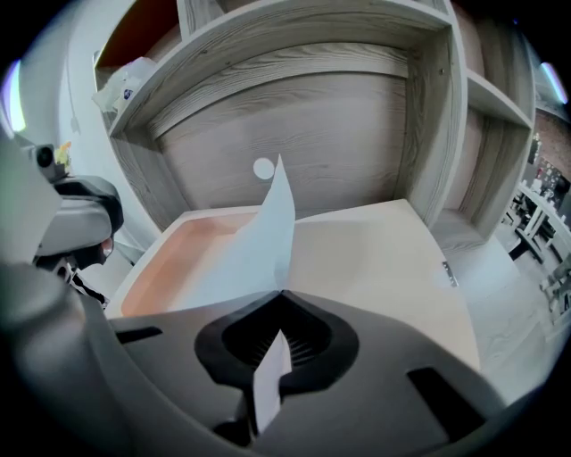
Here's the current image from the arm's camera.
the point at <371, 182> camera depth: 0.27 metres.
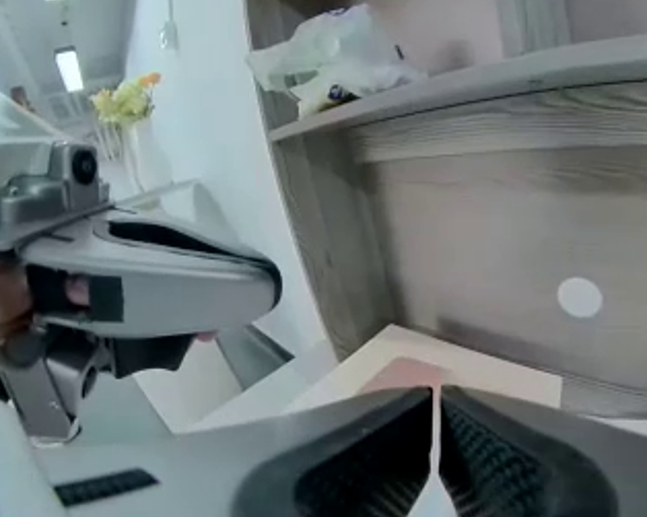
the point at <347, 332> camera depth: 0.47 metres.
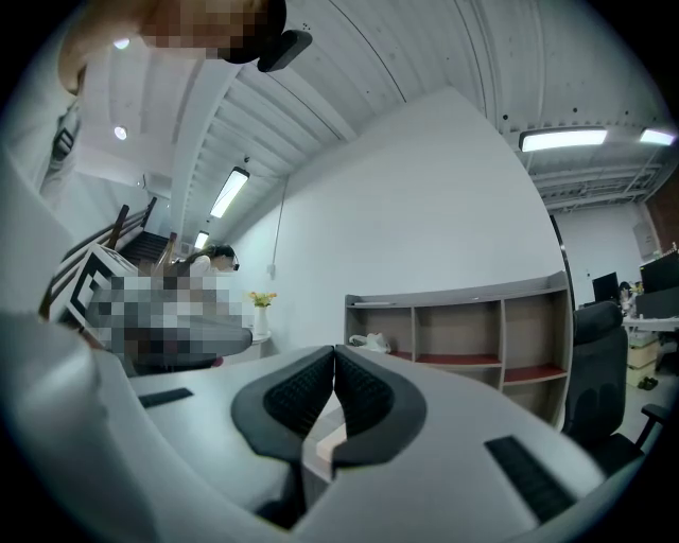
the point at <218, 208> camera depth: 1.95 metres.
